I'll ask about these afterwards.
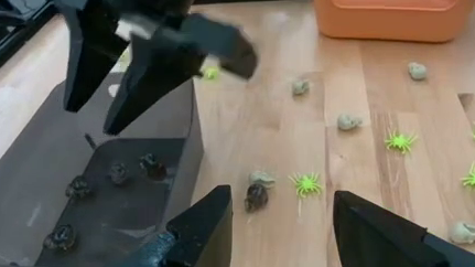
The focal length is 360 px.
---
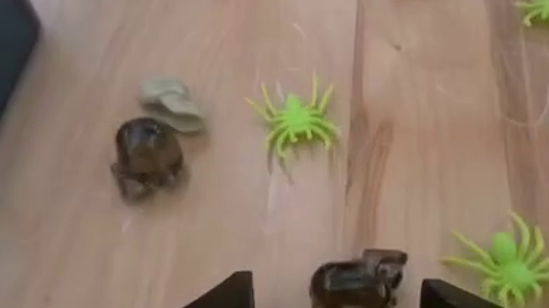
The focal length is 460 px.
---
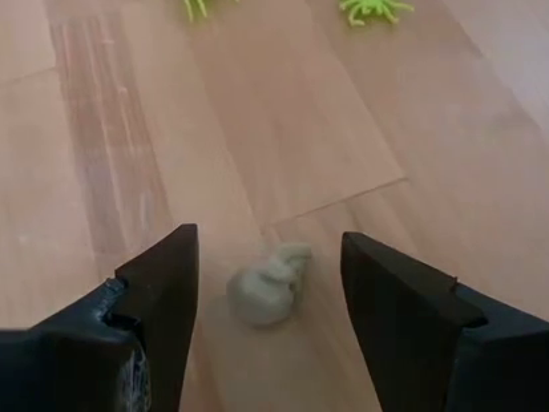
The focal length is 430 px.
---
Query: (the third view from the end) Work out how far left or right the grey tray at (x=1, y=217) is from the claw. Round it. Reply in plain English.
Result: It comes to 20 centimetres to the left.
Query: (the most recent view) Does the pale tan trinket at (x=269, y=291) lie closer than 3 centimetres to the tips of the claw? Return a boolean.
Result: True
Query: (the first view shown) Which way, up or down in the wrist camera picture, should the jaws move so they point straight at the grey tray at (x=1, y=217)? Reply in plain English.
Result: Shift down.
